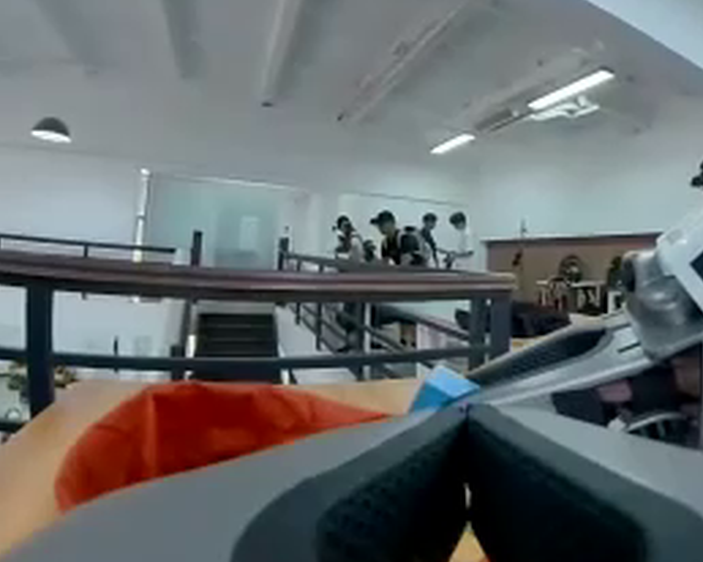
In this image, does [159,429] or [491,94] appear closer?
[159,429]

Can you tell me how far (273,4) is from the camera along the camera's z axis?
12.545 ft

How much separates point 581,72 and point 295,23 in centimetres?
310.0

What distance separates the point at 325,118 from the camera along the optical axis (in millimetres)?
6084

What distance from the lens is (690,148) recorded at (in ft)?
10.735

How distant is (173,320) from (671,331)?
16.994 feet

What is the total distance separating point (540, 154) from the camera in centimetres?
535.5

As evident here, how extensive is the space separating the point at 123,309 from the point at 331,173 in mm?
3467

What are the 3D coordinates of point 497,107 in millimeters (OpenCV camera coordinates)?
(1841, -2265, 4798)

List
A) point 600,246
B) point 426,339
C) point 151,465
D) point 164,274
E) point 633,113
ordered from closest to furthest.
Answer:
point 151,465 < point 164,274 < point 426,339 < point 633,113 < point 600,246

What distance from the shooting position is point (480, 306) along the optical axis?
1341 mm

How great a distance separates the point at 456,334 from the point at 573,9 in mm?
1452

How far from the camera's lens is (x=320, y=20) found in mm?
3915

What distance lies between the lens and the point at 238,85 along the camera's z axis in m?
5.825

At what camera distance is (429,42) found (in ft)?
12.007

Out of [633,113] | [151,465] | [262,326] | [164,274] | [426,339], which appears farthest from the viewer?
[262,326]

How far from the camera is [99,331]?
5.477m

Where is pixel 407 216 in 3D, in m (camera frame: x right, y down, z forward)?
(0.807, -0.948, 6.032)

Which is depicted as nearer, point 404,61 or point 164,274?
point 164,274

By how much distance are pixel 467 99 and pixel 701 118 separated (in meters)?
3.146

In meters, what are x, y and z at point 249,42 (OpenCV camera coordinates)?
(-1.420, -2.931, 4.762)

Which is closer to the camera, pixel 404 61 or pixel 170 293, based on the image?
pixel 170 293

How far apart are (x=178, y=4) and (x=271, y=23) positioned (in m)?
1.039
